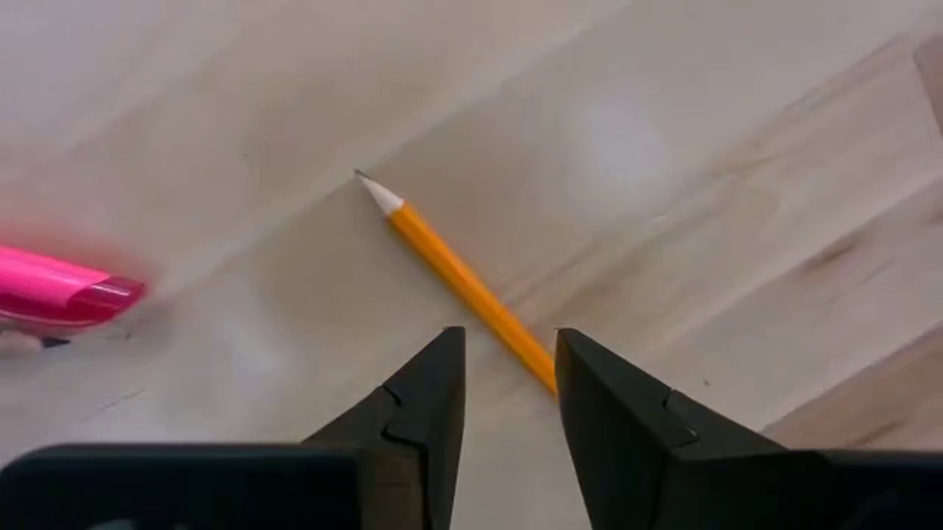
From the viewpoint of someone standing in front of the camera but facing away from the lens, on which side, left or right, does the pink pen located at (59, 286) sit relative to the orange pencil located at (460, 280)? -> Left
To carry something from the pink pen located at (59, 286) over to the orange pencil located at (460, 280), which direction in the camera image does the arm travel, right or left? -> Right
